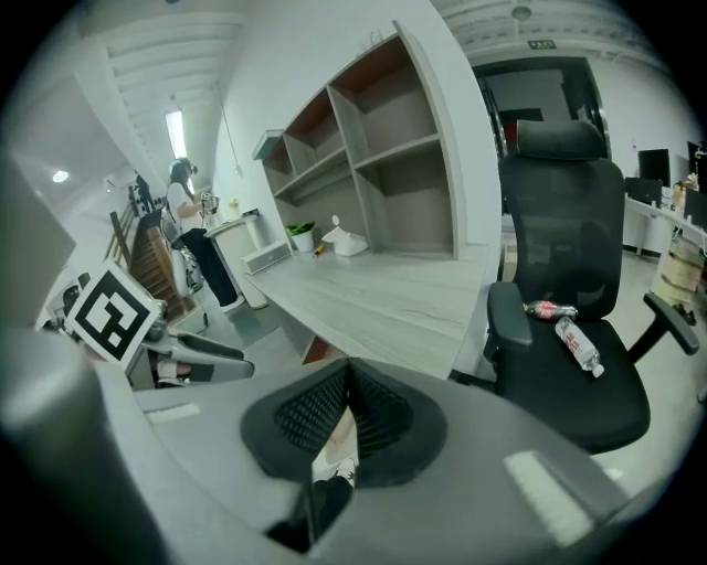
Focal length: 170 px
[request] Looking at this photo, what's the depth of the spot at pixel [227, 296]?
A. 0.733 m
B. 1.441 m
C. 0.373 m
[reply] B. 1.441 m
[request] What's the z-distance of the spot at pixel [497, 330] from the camera?
A. 0.243 m
B. 0.138 m
C. 0.078 m
D. 0.045 m
[reply] A. 0.243 m
[request] How much farther from the camera is the spot at pixel [482, 322] than the spot at pixel [375, 302]?
A. 0.310 m
B. 0.179 m
C. 0.060 m
D. 0.104 m
[reply] B. 0.179 m
[request] Estimate how far the spot at pixel [375, 302] lies from the spot at pixel [482, 322] in the physical scene.
A. 0.457 m
B. 0.286 m
C. 0.731 m
[reply] A. 0.457 m
[request] How far back from the lens is the spot at pixel [286, 344]?
A. 1.076 m
B. 2.180 m
[reply] A. 1.076 m
[request] Which has the lower depth value, the spot at pixel [436, 249] or the spot at pixel [215, 171]?
A. the spot at pixel [215, 171]
B. the spot at pixel [436, 249]
[reply] B. the spot at pixel [436, 249]
[request] Tell me how far it is between the spot at pixel [436, 249] and the spot at pixel [215, 171].
A. 5.781 m
B. 17.996 m
C. 10.200 m
D. 3.277 m
[reply] D. 3.277 m
